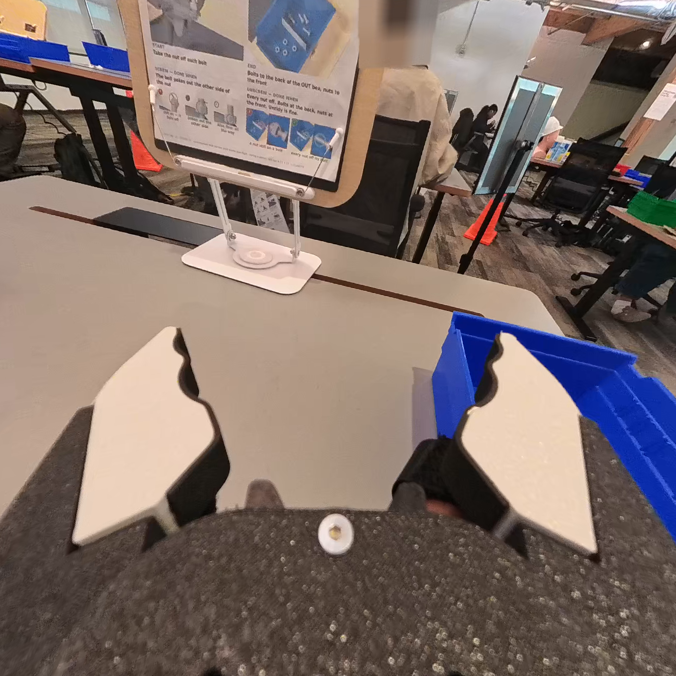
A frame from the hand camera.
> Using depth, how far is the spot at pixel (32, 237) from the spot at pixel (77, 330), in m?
0.292 m
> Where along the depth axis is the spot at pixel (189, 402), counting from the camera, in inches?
3.1 in
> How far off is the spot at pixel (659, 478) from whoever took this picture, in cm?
26.4 cm
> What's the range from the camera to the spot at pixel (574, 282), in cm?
269.5 cm
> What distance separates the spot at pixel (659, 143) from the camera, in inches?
177.0 in
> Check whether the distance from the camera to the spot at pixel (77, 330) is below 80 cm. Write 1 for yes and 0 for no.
1
